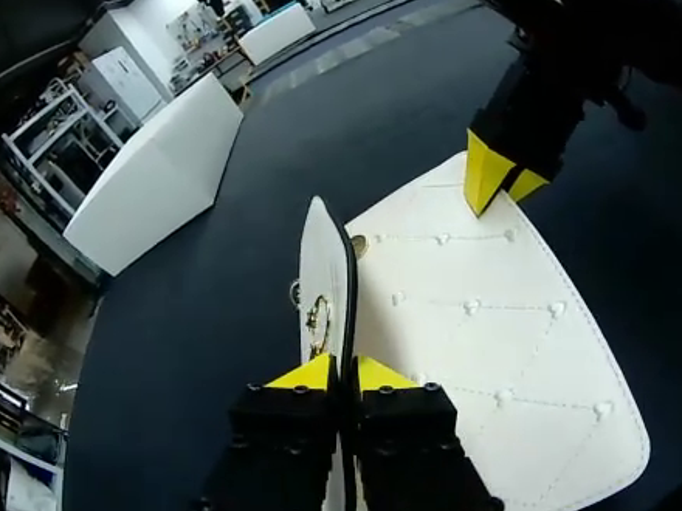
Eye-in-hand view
**Question:** I'd like the distance from the camera to the white studded bag at (498, 353). In centimeters, please.
**Answer:** 11.8 centimeters

**Question:** Work out how far the spot at (430, 448) is from the camera's viewpoint. In centimeters, please.
**Answer:** 7.1 centimeters

**Question:** What is the distance between the camera and the spot at (273, 140), in centimeters?
**Answer:** 53.7 centimeters

**Question:** Relative to the camera, is the spot at (482, 293) farther off than the spot at (520, 387)?
**Answer:** Yes

**Question:** In this picture, how far from the camera is the spot at (515, 370), in centimeters?
**Answer:** 10.9 centimeters

**Question:** Between the spot at (146, 434) and the spot at (391, 90), which is nearer the lens?
**Answer:** The spot at (146, 434)

**Question:** Estimate the distance that separates the white studded bag at (498, 353) and the spot at (391, 90). In centimeters, please.
**Answer:** 44.1 centimeters

**Question:** How far is the spot at (146, 434) from the spot at (515, 370), in centimeters?
**Answer:** 34.2 centimeters

